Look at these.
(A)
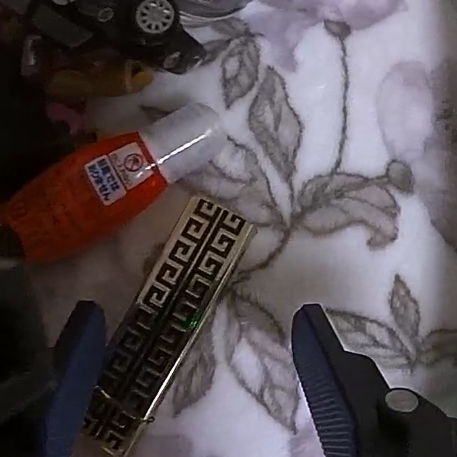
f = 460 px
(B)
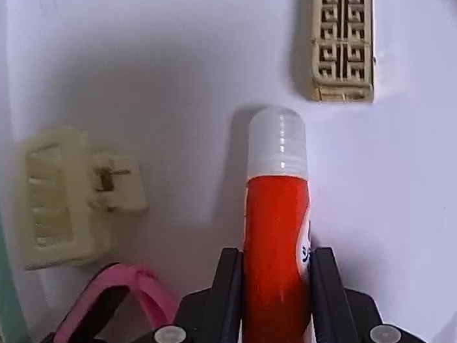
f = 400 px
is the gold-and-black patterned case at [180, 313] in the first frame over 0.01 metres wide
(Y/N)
Y
